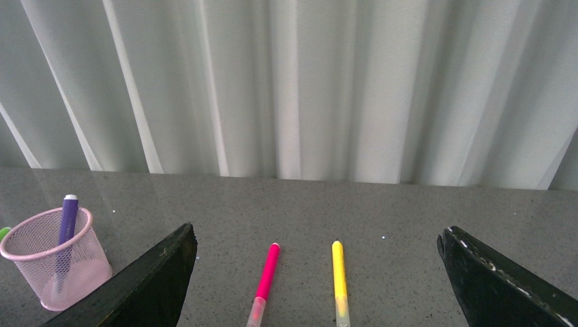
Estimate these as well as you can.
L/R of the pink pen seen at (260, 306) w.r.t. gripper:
left
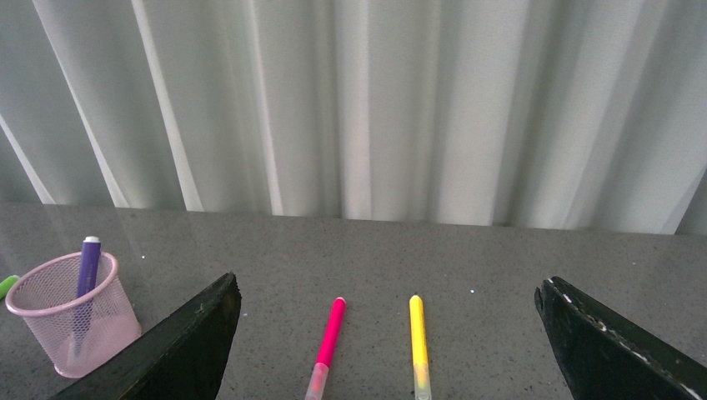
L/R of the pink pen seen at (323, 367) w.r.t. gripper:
left
